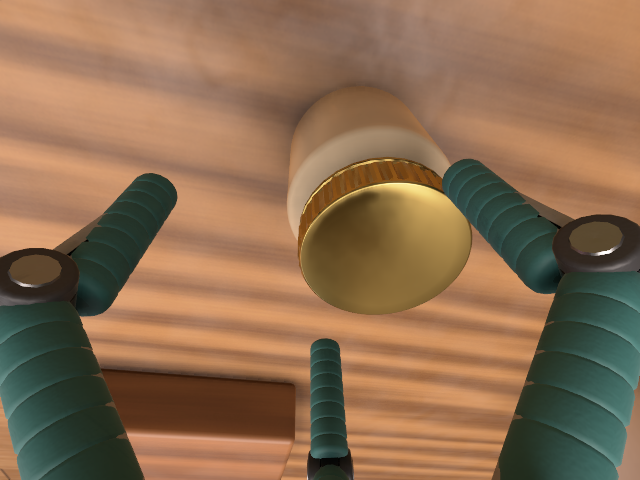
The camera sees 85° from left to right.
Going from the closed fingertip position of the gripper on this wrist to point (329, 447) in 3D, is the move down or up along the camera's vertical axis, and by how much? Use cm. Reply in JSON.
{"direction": "down", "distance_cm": 7.0}

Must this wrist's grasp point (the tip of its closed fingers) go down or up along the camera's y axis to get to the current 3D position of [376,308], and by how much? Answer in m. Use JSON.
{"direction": "down", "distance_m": 0.025}

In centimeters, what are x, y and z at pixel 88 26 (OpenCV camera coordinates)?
(-11.1, -10.2, 16.6)

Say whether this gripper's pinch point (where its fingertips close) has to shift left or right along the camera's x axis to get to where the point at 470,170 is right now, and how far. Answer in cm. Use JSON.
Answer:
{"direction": "right", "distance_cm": 4.4}

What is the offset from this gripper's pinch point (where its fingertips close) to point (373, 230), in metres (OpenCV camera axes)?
(0.020, -0.007, -0.008)

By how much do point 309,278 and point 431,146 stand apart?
0.071m

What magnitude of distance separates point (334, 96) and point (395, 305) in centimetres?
10.7

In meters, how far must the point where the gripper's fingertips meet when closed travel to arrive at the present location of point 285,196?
0.104

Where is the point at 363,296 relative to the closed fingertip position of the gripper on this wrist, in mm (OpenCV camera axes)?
(19, 20, 11)

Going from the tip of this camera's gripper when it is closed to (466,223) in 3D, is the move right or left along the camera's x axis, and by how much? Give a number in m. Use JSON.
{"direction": "right", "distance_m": 0.052}

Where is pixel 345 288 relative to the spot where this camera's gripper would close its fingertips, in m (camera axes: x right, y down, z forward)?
(0.011, 0.016, 0.008)

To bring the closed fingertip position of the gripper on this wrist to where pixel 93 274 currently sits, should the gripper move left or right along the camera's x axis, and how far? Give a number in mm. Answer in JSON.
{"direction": "left", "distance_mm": 47}

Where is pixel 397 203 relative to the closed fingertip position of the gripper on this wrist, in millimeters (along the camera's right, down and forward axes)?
(27, -16, -15)

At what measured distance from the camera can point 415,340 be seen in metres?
0.324

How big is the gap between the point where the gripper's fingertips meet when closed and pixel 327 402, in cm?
6.1

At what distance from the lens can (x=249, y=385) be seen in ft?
1.128

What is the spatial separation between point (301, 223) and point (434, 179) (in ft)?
0.162

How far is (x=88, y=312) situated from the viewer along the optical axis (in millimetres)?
77

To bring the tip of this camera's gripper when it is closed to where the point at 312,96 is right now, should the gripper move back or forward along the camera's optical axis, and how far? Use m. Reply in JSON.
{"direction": "forward", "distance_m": 0.059}

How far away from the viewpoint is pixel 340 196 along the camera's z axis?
113 millimetres
